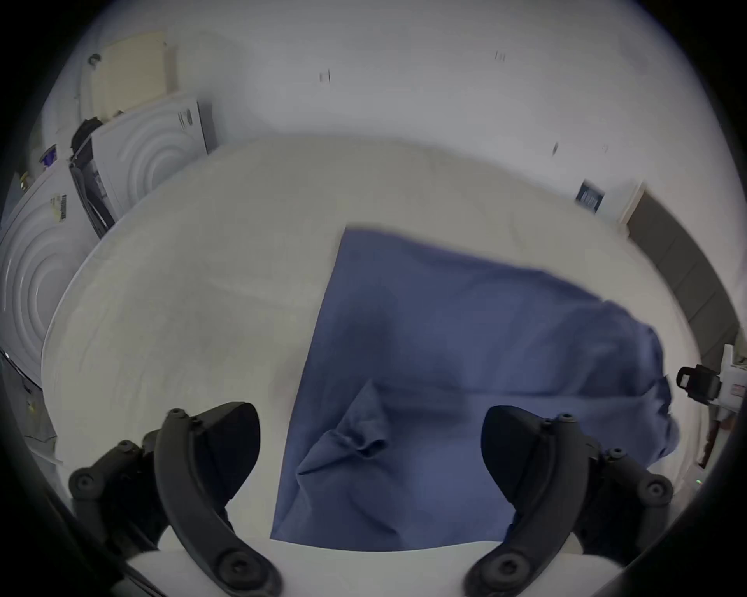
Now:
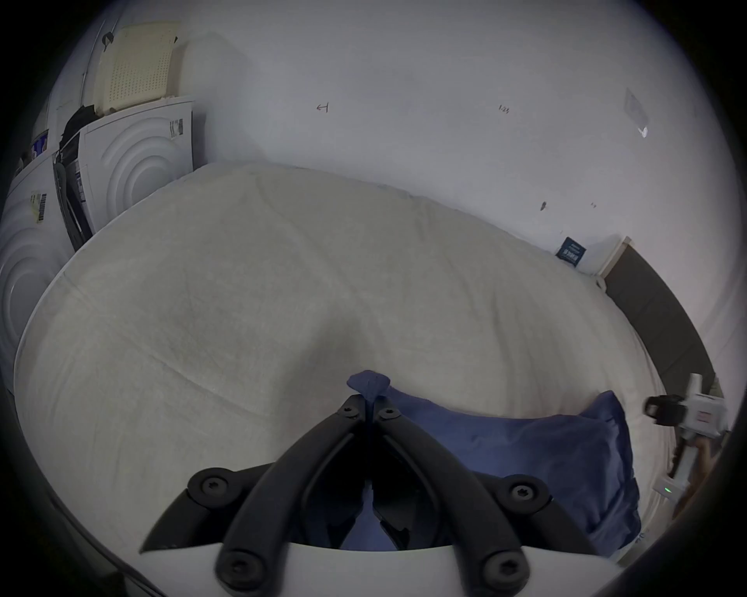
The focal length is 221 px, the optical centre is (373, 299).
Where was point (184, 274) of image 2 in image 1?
[213, 217]
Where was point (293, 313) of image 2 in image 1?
[319, 226]
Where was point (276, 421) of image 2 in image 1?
[304, 309]
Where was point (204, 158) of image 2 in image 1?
[216, 141]
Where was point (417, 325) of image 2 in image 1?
[437, 231]
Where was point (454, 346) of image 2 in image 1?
[475, 248]
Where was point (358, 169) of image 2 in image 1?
[367, 128]
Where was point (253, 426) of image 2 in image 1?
[281, 316]
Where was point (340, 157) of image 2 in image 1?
[348, 119]
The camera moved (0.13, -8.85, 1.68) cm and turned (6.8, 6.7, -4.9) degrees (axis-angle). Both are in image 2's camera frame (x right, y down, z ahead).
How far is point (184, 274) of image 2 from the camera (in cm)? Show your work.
In image 1: (213, 217)
Lens distortion: too large to triangulate
Depth ≈ 25.2 cm
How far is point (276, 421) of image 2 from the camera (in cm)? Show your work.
In image 1: (304, 309)
Lens distortion: too large to triangulate
Depth ≈ 17.4 cm
